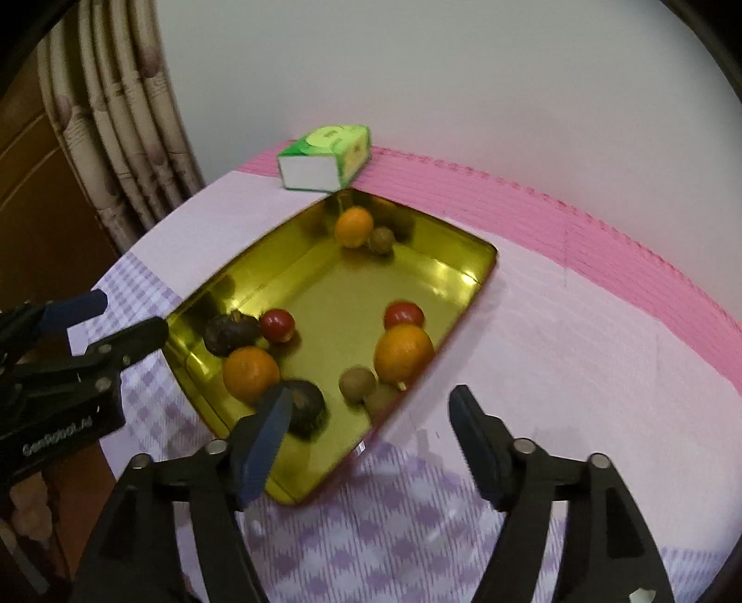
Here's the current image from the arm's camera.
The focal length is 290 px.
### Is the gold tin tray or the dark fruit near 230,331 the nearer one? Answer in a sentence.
The dark fruit is closest.

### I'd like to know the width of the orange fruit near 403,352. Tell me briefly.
Somewhere near 3.4 centimetres.

